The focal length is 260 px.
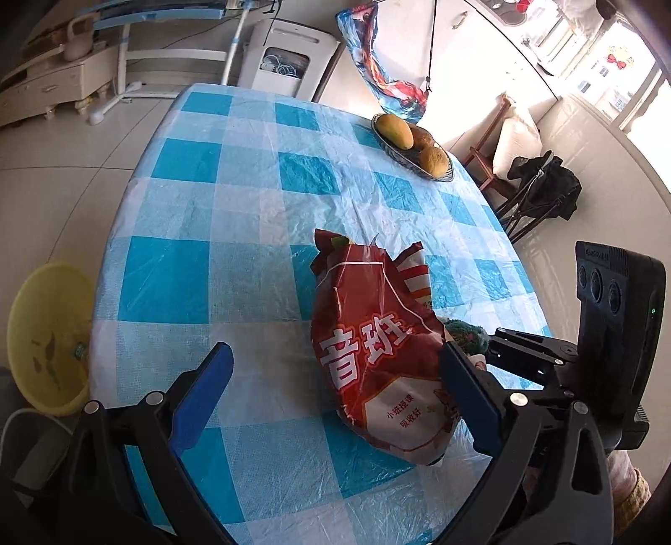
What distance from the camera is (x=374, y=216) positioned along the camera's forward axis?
23.6 cm

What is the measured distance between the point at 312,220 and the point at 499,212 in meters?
1.351

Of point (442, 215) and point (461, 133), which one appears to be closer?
point (442, 215)

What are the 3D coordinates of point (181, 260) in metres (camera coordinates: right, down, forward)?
(-0.093, -0.007, 0.138)

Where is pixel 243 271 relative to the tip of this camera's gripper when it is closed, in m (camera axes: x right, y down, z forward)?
(-0.056, -0.036, 0.023)

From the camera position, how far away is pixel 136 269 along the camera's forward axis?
12.0 centimetres

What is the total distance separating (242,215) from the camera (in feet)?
0.572

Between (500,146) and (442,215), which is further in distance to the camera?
(500,146)

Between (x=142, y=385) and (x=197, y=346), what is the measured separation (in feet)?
0.127

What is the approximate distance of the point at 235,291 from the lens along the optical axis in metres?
0.145

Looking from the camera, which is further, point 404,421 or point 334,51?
point 334,51

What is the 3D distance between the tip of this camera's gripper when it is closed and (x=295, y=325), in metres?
0.031

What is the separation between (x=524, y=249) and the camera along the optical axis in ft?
4.018

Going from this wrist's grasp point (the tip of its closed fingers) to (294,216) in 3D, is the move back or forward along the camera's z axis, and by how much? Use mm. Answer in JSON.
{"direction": "forward", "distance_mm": 63}

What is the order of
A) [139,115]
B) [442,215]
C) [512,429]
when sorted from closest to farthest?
[512,429], [442,215], [139,115]

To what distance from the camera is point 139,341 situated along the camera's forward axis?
0.104 meters

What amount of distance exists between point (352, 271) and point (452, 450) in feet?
0.509

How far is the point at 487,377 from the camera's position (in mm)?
77

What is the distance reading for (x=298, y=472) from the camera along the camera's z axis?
0.105 m

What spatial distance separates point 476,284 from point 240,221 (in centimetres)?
24.2

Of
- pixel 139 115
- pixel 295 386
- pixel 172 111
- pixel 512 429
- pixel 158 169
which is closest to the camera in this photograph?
pixel 512 429

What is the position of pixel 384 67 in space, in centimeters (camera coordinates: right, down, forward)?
(21.5, -87.9, 83.4)

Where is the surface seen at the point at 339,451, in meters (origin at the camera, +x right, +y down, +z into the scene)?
(0.003, 0.101, 0.120)

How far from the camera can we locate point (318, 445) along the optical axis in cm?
11.8

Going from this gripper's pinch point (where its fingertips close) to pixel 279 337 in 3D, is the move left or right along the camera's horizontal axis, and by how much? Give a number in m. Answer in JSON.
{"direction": "left", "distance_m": 0.031}

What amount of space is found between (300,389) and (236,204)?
0.134 metres

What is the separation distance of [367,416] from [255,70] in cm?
122.5
